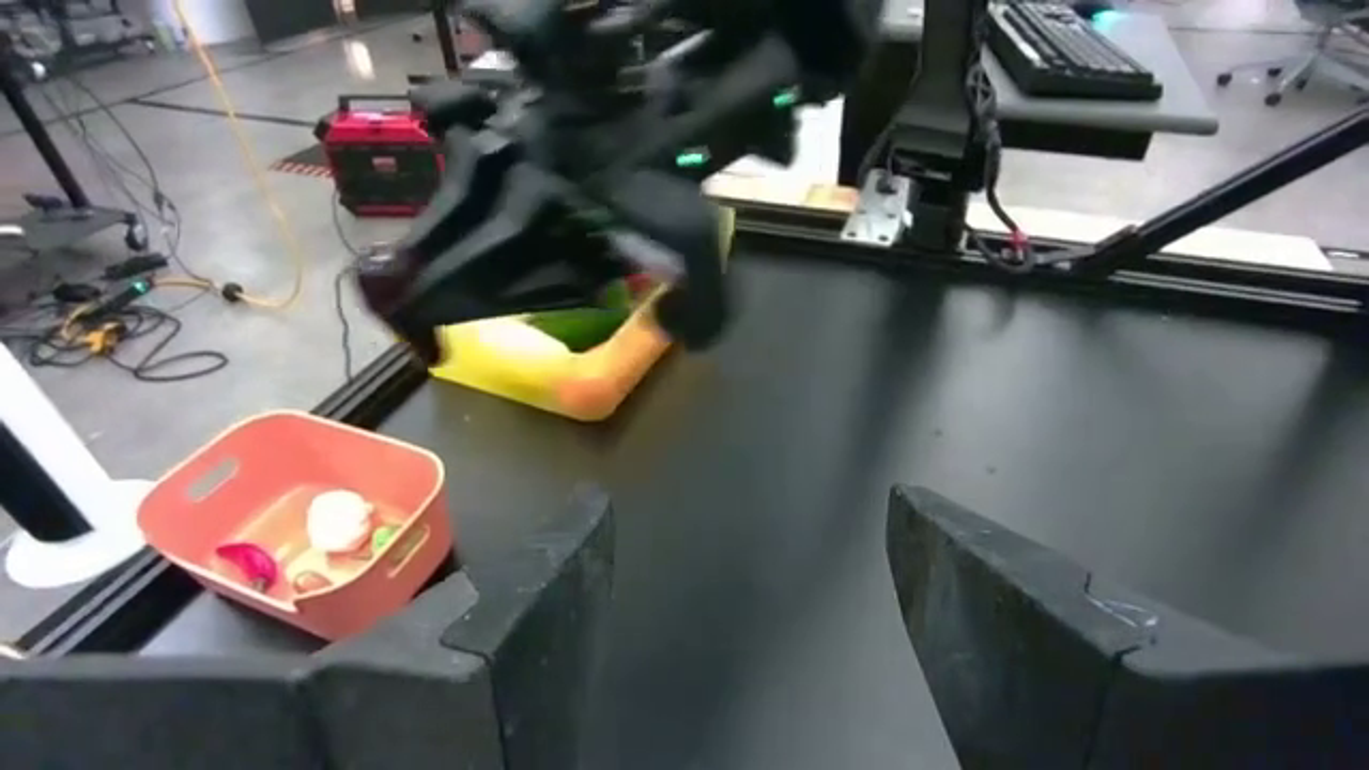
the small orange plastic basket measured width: 11.4 cm
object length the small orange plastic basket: 16.2 cm
